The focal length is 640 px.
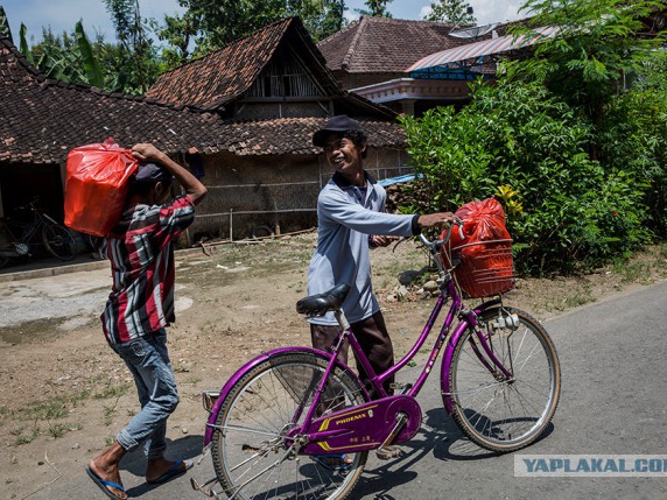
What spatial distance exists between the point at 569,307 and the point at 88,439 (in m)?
4.98

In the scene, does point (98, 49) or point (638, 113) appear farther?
point (98, 49)

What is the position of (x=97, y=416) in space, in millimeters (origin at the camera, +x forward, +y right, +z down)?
(4750, -1733, 1224)

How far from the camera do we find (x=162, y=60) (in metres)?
30.4

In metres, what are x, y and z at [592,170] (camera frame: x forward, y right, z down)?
(8.50, 3.43, -1.05)

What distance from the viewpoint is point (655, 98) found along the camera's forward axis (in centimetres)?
963

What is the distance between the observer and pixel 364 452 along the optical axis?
311 cm

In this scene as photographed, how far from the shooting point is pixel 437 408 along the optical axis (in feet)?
14.2

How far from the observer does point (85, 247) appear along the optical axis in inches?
581

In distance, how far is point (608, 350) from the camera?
528 centimetres

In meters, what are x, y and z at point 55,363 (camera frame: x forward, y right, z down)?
(6.29, -2.70, 1.10)

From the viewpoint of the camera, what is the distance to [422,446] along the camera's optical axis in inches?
147

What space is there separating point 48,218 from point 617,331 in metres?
11.7

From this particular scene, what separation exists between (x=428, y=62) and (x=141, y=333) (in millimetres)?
18189

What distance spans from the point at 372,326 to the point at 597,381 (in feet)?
6.83

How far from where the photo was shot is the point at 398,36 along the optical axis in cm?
2726

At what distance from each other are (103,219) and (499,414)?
8.30 ft

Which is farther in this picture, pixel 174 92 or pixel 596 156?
pixel 174 92

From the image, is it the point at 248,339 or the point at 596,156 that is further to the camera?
the point at 596,156

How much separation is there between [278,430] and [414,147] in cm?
590

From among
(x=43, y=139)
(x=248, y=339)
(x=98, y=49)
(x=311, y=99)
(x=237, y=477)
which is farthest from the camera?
(x=98, y=49)

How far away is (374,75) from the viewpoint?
24.5 meters

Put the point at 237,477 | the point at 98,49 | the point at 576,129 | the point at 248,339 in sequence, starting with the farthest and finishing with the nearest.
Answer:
the point at 98,49, the point at 576,129, the point at 248,339, the point at 237,477
